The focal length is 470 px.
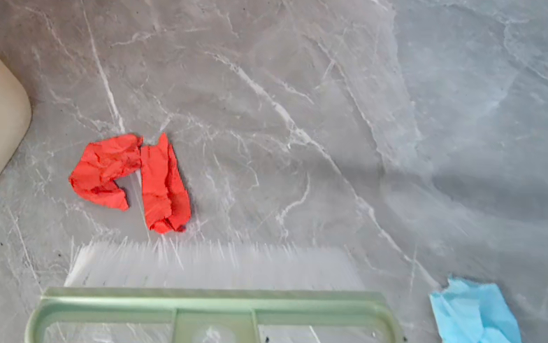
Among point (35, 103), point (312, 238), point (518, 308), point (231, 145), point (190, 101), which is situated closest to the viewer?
point (518, 308)

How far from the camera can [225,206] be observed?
357mm

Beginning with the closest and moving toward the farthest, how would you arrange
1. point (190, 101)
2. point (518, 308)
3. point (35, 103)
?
point (518, 308)
point (190, 101)
point (35, 103)

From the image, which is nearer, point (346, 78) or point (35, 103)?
point (346, 78)

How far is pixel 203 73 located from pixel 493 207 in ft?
0.85

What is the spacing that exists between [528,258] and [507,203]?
34mm

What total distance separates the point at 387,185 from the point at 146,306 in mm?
245

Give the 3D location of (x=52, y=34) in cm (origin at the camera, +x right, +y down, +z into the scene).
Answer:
(-26.0, -14.8, 52.9)

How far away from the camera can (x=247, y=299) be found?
11.6 centimetres

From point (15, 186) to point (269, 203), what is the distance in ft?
0.84

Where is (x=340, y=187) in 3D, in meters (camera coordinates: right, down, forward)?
(0.044, 0.012, 0.340)

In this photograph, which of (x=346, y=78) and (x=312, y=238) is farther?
(x=346, y=78)

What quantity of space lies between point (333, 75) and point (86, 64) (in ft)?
0.87

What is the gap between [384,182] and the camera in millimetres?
335

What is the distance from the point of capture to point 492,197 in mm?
312

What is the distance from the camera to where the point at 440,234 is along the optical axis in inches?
12.10

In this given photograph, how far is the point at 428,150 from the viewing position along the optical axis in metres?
0.34

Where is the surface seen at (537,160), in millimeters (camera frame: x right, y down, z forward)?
(161, -5, 317)

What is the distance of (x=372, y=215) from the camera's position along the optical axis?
324mm

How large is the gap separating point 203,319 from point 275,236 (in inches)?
8.75

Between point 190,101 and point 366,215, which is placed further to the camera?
point 190,101

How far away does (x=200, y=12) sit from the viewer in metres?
0.47

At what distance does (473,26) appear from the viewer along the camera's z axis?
0.38 m
